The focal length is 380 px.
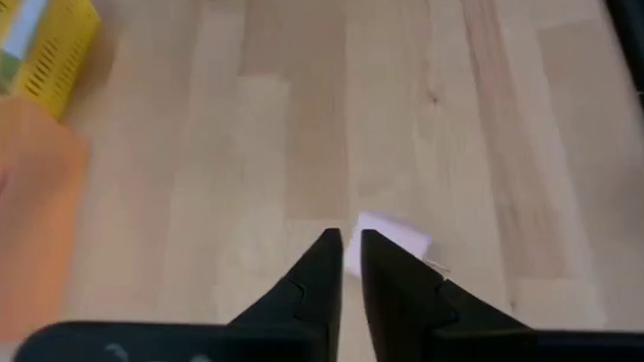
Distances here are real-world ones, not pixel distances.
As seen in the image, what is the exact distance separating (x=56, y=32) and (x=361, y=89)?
0.285 metres

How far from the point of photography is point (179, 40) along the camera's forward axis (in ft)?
1.188

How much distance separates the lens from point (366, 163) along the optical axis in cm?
27.5

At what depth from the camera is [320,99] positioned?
0.995 feet

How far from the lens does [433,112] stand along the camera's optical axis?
0.914ft

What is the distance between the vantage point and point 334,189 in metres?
0.272

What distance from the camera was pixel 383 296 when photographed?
3.14 inches

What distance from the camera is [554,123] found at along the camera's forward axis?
258 millimetres

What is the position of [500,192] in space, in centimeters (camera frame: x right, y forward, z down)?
(11.4, 24.9, 0.8)

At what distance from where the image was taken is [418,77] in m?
0.292

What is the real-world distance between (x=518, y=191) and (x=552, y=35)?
0.412 ft

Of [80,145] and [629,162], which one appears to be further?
[80,145]

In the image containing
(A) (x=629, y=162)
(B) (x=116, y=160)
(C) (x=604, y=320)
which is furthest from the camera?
(B) (x=116, y=160)

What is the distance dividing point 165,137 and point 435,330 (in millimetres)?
311

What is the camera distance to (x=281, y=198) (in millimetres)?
278

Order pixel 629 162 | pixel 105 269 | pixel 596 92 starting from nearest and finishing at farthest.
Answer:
pixel 629 162
pixel 596 92
pixel 105 269

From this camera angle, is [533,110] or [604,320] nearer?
[604,320]

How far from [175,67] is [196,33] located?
4.1cm

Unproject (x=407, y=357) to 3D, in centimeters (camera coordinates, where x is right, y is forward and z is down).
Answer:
(1.5, 6.8, 3.1)

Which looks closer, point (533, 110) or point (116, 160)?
point (533, 110)

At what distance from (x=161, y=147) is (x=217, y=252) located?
111 millimetres

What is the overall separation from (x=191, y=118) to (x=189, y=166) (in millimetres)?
46

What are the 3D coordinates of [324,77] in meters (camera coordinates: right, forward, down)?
(0.002, 0.310, -0.084)
